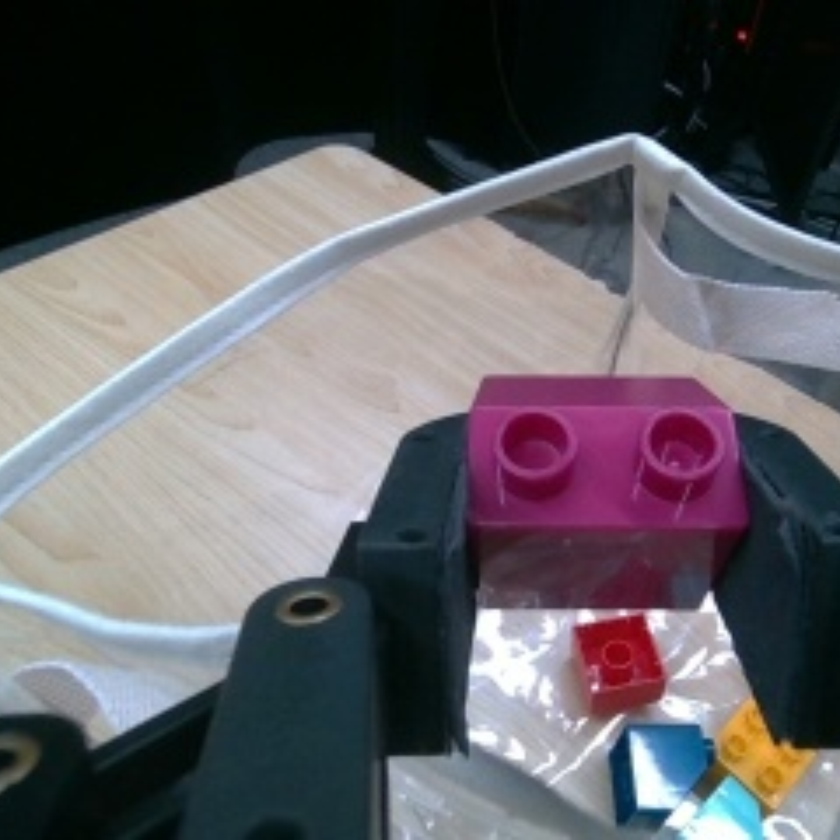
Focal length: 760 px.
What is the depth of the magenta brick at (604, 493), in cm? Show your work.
Physical span ≈ 3.2 cm
Opposite edges: (470, 493), (743, 493)
Span in pixels = 743 - 470 = 273 px
Distance from the camera = focal length × physical span / span in pixels = 760 × 3.2 / 273 = 8.9 cm
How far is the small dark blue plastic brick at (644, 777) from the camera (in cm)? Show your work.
Physical span ≈ 3.1 cm
Opposite edges: (614, 777), (698, 777)
Span in pixels = 698 - 614 = 84 px
Distance from the camera = focal length × physical span / span in pixels = 760 × 3.1 / 84 = 28.0 cm
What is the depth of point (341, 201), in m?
0.553
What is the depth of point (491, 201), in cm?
20.7
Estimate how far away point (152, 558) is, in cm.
33.7
